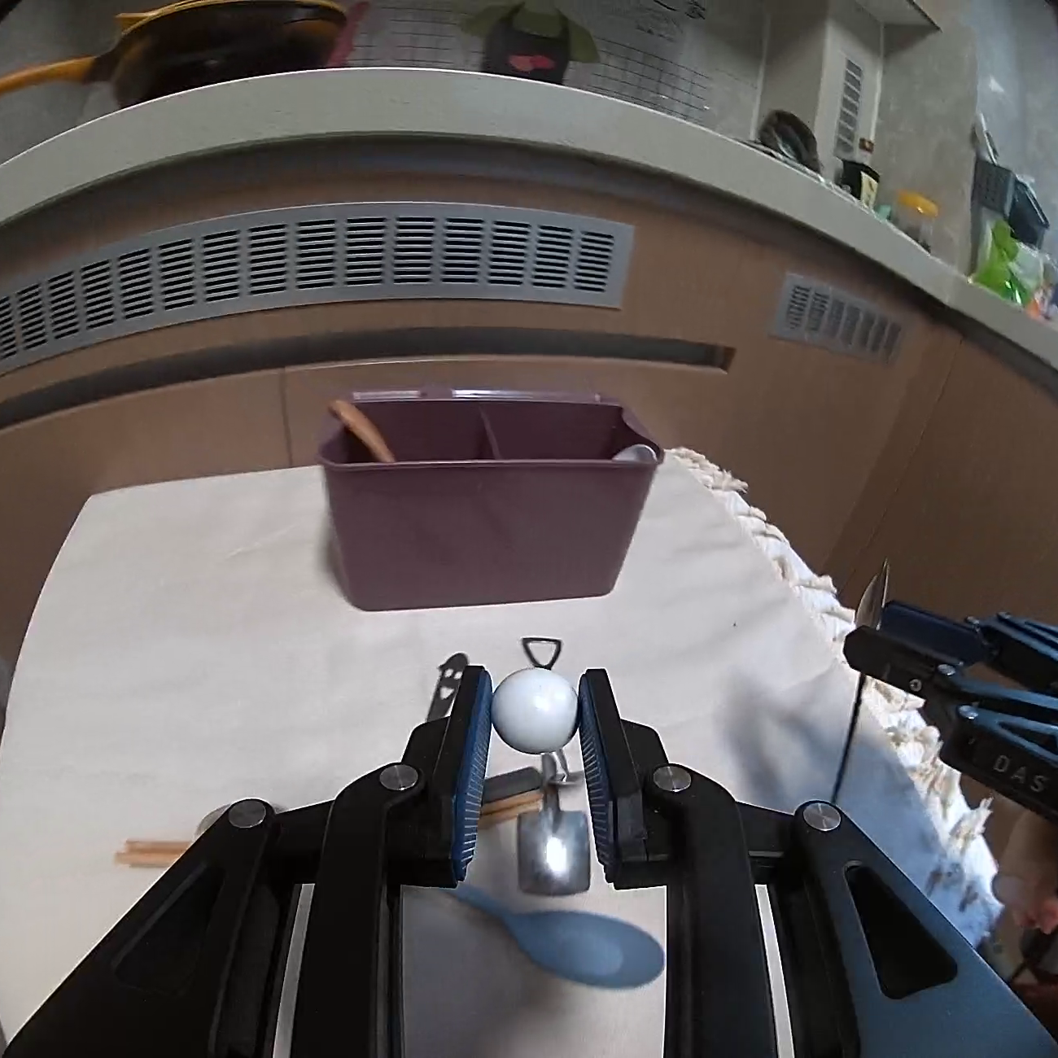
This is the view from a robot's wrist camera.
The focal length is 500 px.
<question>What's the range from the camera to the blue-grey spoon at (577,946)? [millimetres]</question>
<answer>About 163 millimetres.</answer>
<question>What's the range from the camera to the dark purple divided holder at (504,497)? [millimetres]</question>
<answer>About 258 millimetres.</answer>
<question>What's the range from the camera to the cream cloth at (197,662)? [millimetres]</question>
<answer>About 239 millimetres.</answer>
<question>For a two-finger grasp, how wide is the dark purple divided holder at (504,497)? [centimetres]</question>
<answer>That'd be about 17.4 centimetres.</answer>
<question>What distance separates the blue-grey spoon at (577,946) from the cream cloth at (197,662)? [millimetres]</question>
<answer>That's roughly 248 millimetres.</answer>
